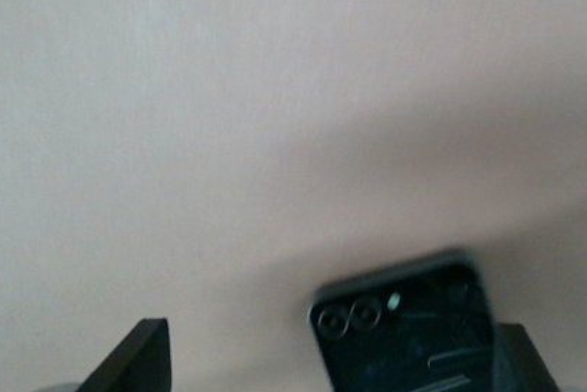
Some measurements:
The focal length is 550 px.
Q1. how far do I still have to push forward to be even with the small black phone located at (403, 332)
[inches] No need to be exact. Return JSON.
A1. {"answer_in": 2}

Q2. can u tell if the small black phone located at (403, 332) is left or right of gripper
Return JSON.
A2. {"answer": "right"}

